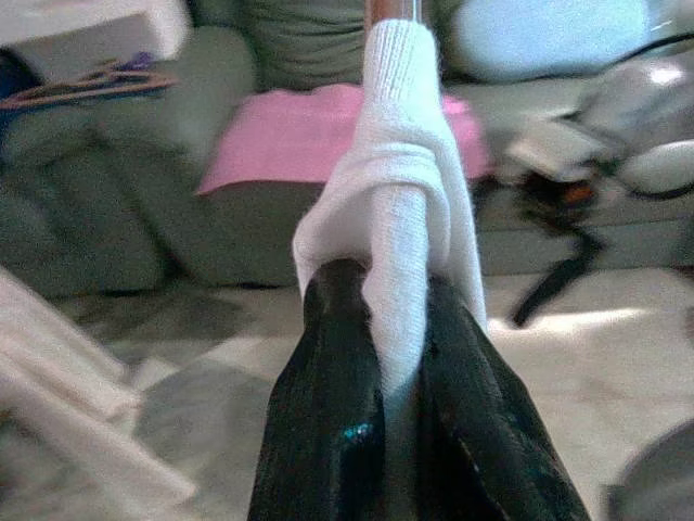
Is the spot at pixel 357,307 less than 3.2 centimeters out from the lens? no
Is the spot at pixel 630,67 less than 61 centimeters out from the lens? yes
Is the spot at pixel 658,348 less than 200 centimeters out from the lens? yes
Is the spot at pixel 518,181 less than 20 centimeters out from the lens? no
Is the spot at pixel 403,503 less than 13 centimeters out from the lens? yes
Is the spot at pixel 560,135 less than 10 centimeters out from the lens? no
